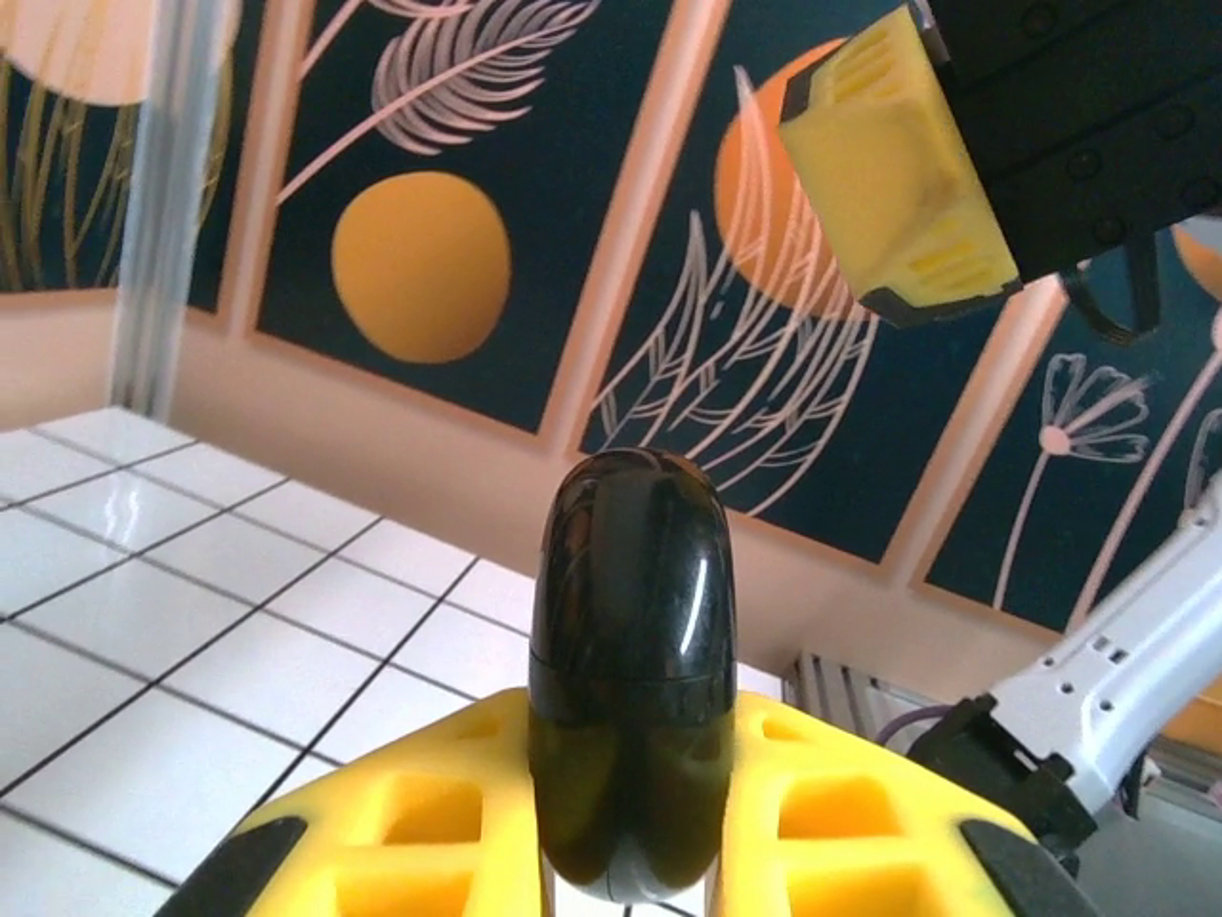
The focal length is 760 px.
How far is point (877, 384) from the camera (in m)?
0.672
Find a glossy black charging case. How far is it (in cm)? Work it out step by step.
Position in the image: (634, 597)
Endpoints: (529, 676), (734, 676)
Apparent size = 734 - 529 = 205 px
True size: about 1.9 cm
Distance = focal length * true size / apparent size = 760 * 1.9 / 205 = 7.0 cm
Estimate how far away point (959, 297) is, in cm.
15.0
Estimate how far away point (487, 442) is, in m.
0.747
